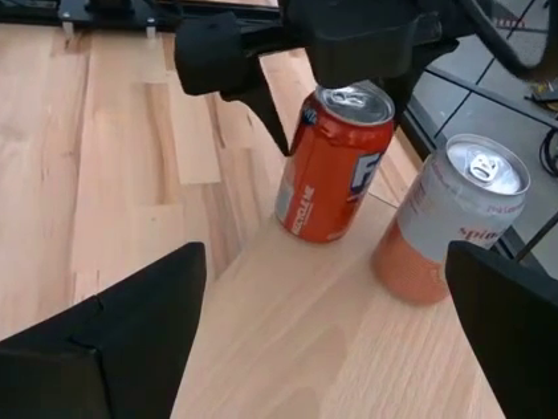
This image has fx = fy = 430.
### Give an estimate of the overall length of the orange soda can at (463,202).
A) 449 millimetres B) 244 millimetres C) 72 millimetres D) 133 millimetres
D) 133 millimetres

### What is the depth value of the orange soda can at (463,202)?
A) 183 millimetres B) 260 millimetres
B) 260 millimetres

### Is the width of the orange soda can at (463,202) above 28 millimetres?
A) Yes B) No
A) Yes

